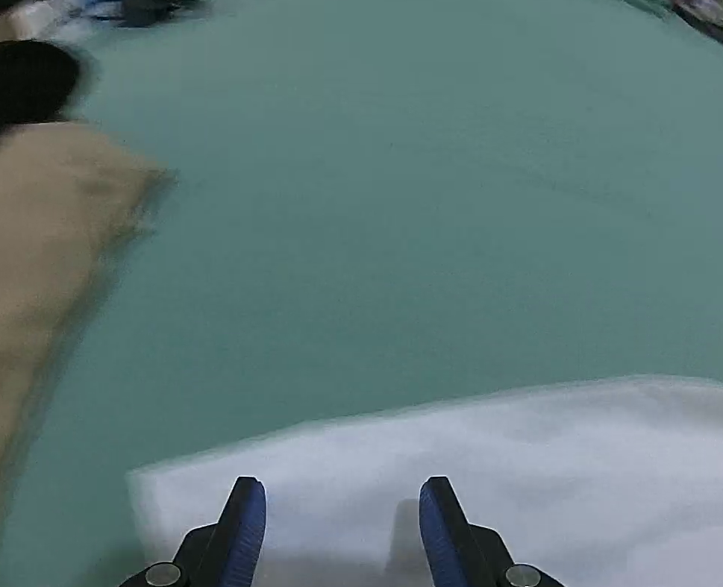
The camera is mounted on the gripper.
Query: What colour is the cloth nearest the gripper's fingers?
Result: White
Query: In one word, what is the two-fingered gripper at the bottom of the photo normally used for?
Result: Grasping
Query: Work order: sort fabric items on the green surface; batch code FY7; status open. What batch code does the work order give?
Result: FY7
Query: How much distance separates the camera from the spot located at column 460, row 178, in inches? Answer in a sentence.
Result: Seen from the camera, the spot located at column 460, row 178 lies at a depth of 9.0 in.
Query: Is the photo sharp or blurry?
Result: The photo is blurry, with soft, smeared edges on the items around the surface.
